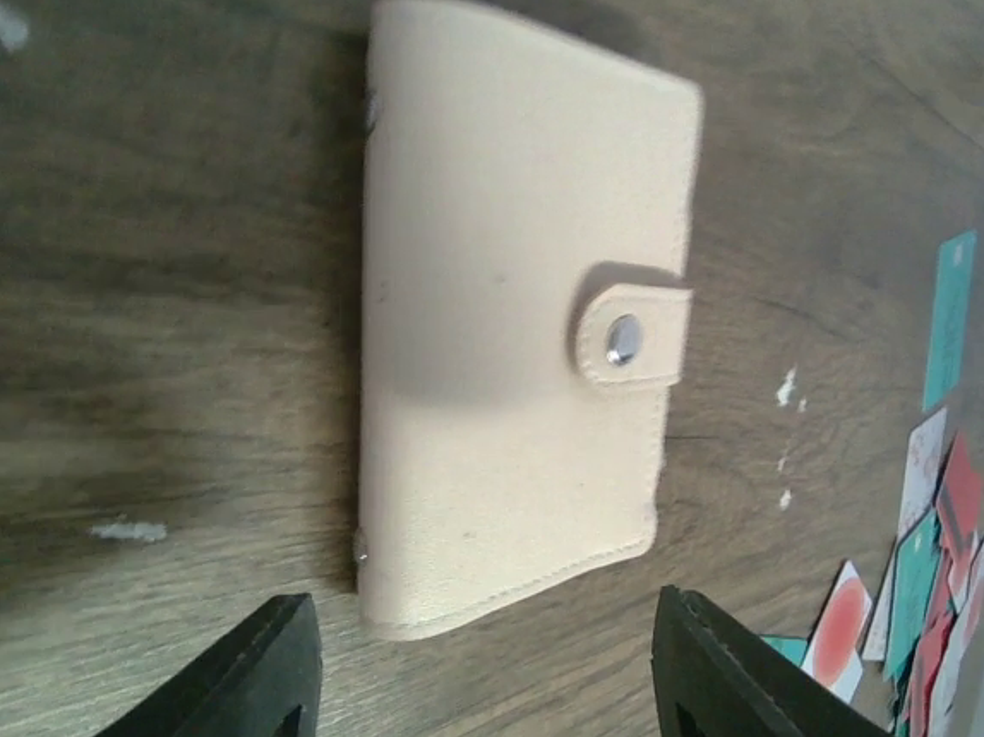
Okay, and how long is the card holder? 10.5 centimeters, roughly.
